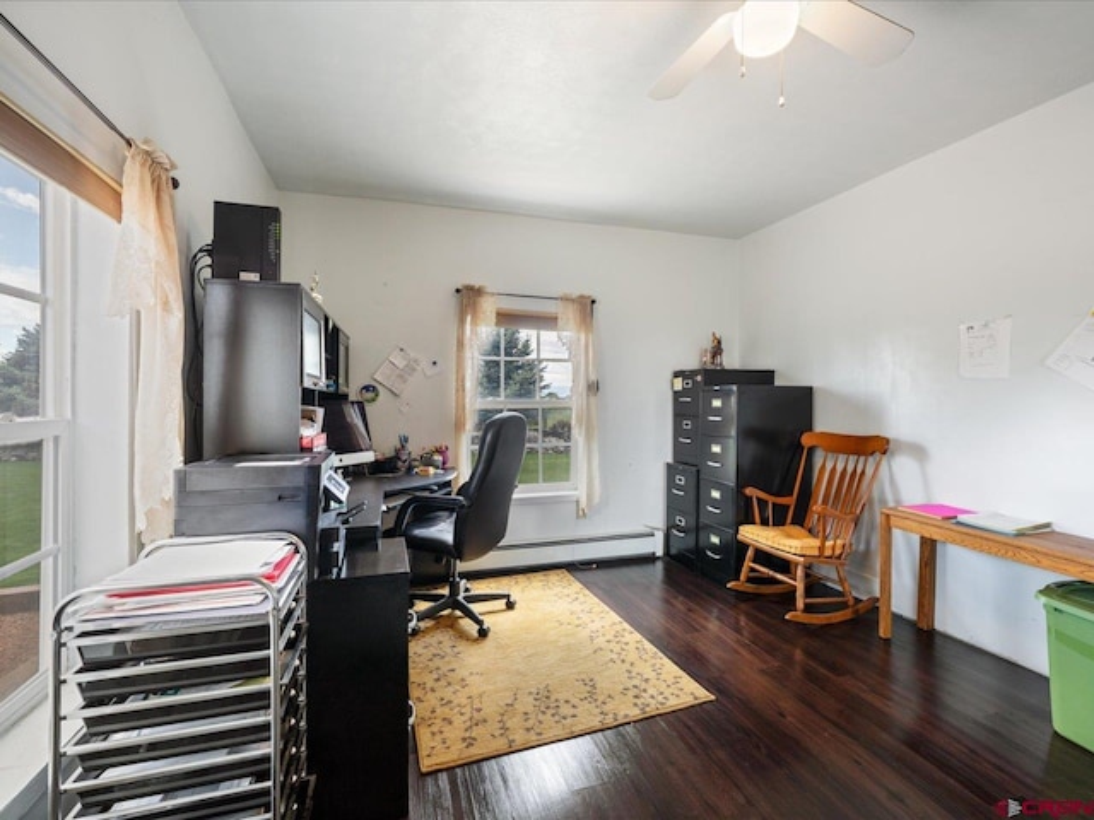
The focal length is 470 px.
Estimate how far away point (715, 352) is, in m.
3.973
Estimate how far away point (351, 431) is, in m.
2.505
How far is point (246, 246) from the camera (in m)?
1.702
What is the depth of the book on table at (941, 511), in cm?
240.4
